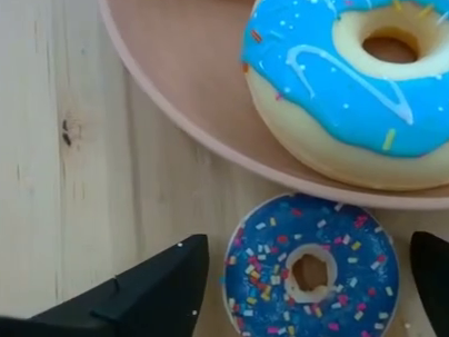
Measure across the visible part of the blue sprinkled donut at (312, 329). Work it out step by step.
Actual size ≈ 4.4 cm
Edge pixels: (226, 265), (394, 304)
Size in the image = √((394 - 226)² + (304 - 265)²) = 172 px
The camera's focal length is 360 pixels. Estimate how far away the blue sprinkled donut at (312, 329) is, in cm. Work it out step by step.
Distance = focal length · actual size / size in the image = 360 · 4.4 / 172 = 9.2 cm
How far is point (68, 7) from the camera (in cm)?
13.7
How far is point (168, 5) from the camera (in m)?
0.117
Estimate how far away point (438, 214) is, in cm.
10.7
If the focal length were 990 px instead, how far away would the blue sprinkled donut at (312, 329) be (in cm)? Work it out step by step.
Distance = focal length · actual size / size in the image = 990 · 4.4 / 172 = 25.3 cm
